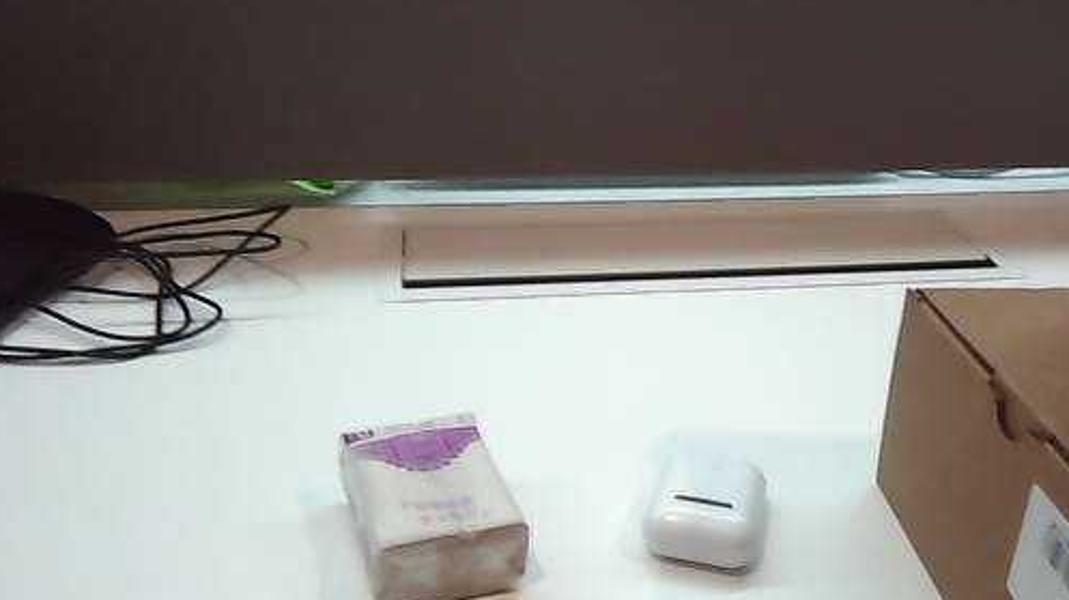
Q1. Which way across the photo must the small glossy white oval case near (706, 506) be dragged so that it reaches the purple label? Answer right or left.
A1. Left

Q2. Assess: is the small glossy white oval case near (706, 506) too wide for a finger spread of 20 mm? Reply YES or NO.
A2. YES

